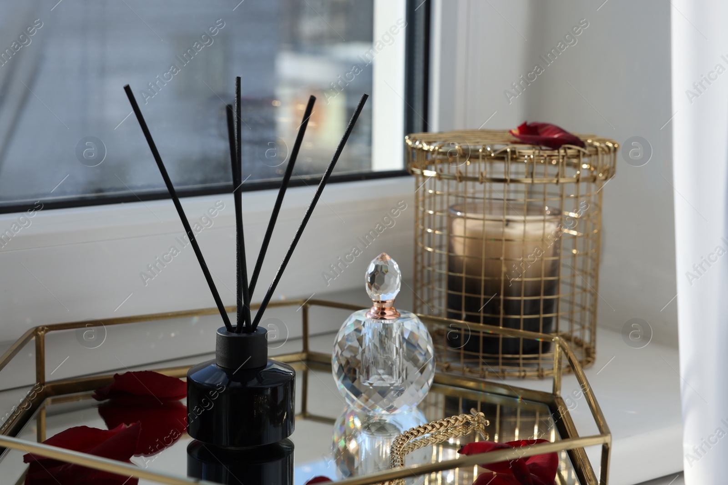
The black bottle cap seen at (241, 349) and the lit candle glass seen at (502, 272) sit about 26.1 cm from each other.
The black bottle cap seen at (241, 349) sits 64.0 cm from the camera.
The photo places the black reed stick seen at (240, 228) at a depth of 63.5 cm.
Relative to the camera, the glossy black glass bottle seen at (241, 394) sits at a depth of 63.0 cm.
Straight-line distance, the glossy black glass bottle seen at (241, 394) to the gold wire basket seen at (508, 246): 28.5 cm.
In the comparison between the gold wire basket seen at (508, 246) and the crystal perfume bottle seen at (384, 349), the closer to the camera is the crystal perfume bottle.
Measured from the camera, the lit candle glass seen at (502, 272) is 82.5 cm away.
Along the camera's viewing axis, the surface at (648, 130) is 91.1 cm out.
